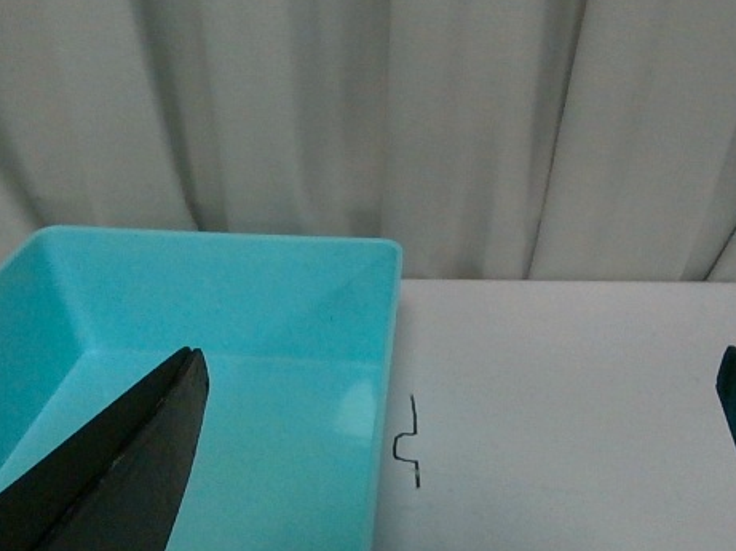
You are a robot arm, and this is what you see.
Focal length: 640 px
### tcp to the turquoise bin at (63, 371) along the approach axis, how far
roughly 252 millimetres

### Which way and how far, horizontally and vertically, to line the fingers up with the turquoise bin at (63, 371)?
240 millimetres to the left and 244 millimetres down

